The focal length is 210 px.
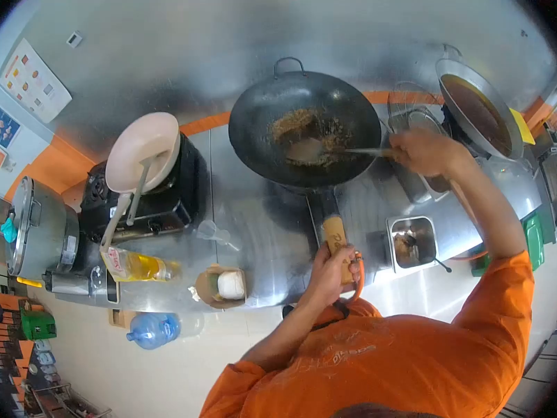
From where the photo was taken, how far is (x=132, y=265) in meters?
0.50

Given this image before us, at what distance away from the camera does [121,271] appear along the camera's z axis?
44.6 cm

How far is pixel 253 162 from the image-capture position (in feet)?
1.64

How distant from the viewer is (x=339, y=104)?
1.900ft

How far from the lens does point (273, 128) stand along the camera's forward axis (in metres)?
0.61

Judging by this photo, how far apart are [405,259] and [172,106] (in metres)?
1.06

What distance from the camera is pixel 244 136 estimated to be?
525 mm

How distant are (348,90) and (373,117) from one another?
0.389 ft

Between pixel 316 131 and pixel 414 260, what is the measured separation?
517 mm

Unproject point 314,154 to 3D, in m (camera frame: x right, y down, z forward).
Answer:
(0.100, -0.148, 0.569)

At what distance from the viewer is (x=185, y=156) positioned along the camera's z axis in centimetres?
66.8

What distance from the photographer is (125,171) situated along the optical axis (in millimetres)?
544

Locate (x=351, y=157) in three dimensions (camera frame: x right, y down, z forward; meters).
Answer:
(0.200, -0.139, 0.546)

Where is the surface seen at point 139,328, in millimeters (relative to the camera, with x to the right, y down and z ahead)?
(-933, 810, 1044)

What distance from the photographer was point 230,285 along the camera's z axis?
566 mm

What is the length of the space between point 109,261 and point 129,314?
1.17 meters
